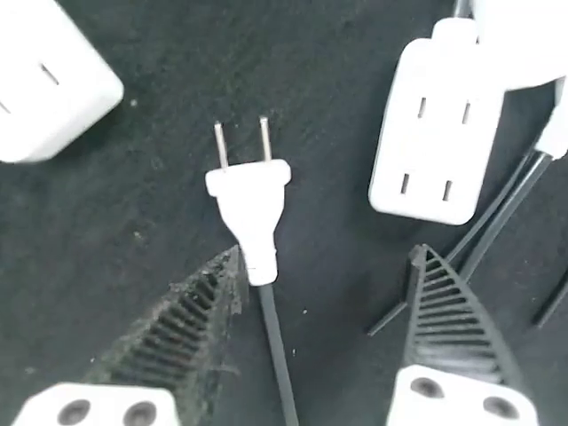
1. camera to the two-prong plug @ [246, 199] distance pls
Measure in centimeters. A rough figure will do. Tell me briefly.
Measured from the camera, the two-prong plug @ [246, 199] is 12 cm away.
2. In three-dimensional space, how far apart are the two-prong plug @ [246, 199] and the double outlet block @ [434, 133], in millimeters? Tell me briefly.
The two-prong plug @ [246, 199] and the double outlet block @ [434, 133] are 59 mm apart.
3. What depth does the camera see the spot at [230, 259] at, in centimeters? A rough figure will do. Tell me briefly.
The range from the camera to the spot at [230, 259] is 12 cm.
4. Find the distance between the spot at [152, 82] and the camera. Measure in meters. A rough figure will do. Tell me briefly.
Along the camera's viewing axis, the spot at [152, 82] is 0.11 m out.
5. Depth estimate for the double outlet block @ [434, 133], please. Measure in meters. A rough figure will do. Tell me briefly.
In camera coordinates, the double outlet block @ [434, 133] has a depth of 0.12 m.
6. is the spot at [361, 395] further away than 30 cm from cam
no
